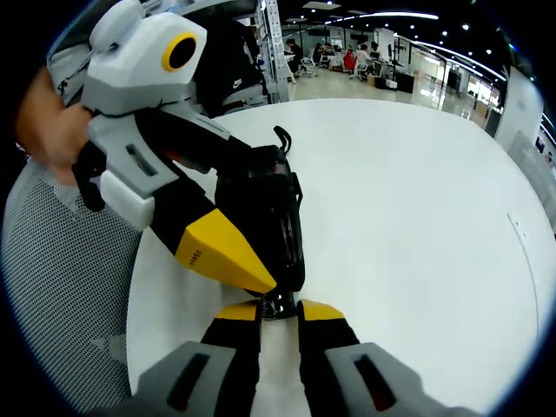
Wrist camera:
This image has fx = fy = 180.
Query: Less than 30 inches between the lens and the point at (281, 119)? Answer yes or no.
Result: Yes
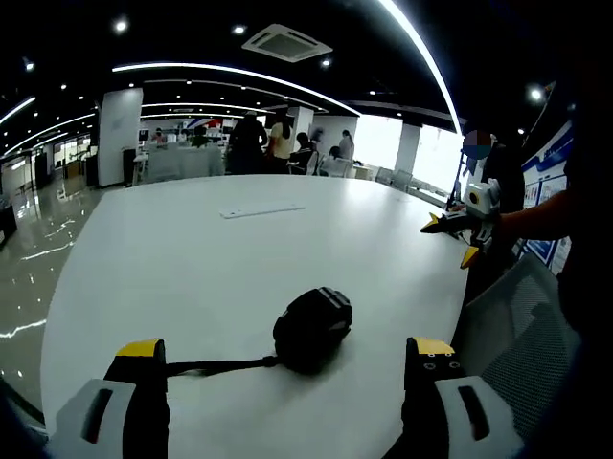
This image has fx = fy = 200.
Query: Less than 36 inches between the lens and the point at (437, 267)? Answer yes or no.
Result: Yes
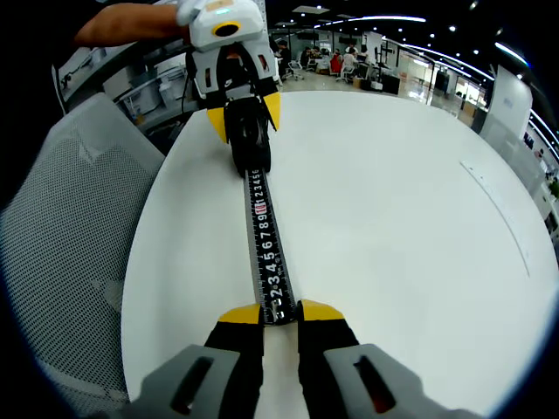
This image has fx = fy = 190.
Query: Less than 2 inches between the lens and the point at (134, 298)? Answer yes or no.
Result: No
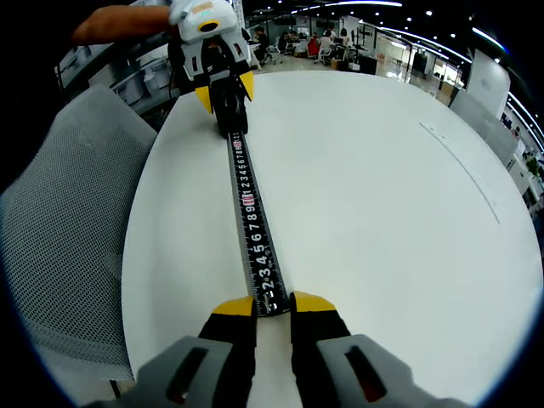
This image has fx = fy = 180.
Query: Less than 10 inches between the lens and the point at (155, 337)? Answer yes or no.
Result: Yes
